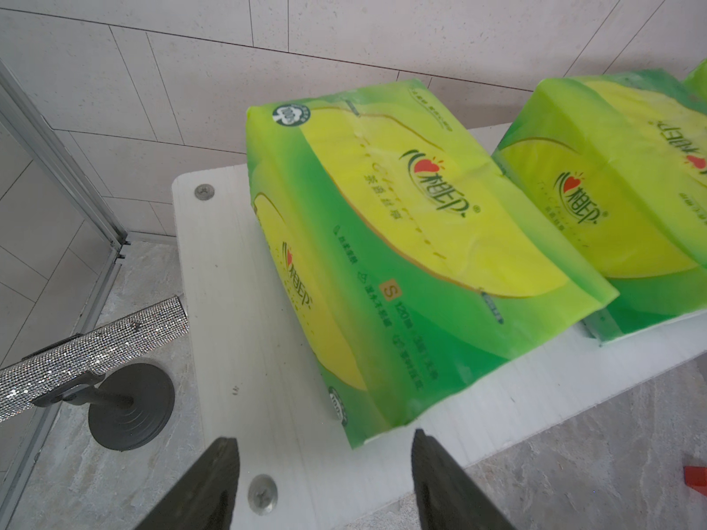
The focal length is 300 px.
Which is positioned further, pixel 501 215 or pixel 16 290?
pixel 16 290

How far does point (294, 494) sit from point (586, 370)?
0.16 metres

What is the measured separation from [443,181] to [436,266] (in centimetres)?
3.9

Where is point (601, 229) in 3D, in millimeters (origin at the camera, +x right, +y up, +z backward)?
(123, 16, -161)

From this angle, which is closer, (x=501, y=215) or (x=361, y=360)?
(x=361, y=360)

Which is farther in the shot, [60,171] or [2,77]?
[60,171]

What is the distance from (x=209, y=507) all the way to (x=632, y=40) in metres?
0.48

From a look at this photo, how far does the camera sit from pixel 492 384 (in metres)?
0.15

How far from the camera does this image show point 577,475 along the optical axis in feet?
1.55

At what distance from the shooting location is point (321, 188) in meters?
0.11

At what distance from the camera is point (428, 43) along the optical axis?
1.071ft

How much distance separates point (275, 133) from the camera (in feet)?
0.39

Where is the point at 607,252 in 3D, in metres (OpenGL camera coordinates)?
(0.126, 0.005, -0.160)

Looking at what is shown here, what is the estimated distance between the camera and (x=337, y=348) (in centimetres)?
10.3

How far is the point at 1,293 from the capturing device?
343mm

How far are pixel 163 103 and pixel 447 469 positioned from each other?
442 mm

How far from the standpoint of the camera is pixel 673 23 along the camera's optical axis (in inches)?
12.29
